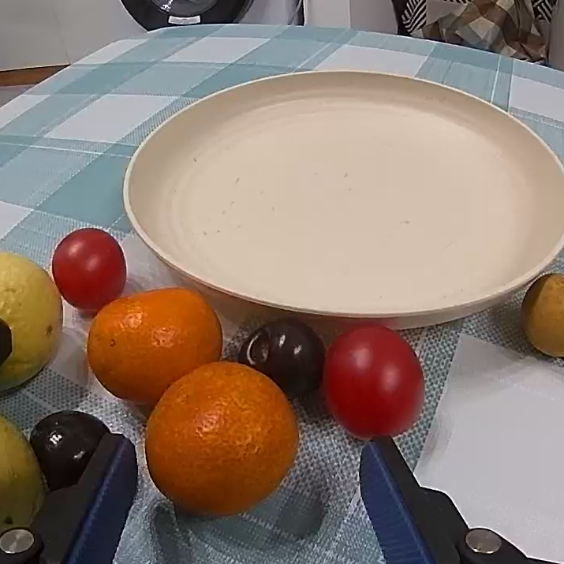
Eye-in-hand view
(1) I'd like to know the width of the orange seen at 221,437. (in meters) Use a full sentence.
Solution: The orange seen at 221,437 is approximately 0.035 m in width.
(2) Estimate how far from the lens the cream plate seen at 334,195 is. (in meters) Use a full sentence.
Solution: The camera is separated from the cream plate seen at 334,195 by 0.212 m.
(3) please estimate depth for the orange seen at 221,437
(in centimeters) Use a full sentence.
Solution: The distance from the camera to the orange seen at 221,437 is 10.6 cm.
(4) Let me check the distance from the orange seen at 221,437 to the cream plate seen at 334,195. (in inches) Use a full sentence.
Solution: The real-world distance between the orange seen at 221,437 and the cream plate seen at 334,195 is approximately 5.6 in.
